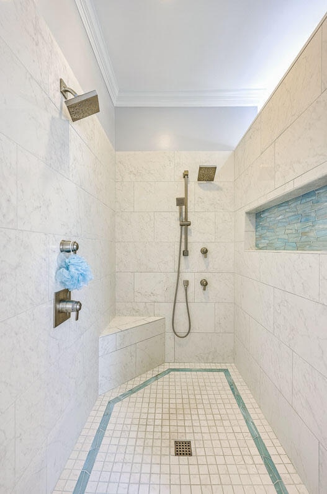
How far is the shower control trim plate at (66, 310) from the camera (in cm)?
127.6
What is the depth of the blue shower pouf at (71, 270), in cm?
127.7
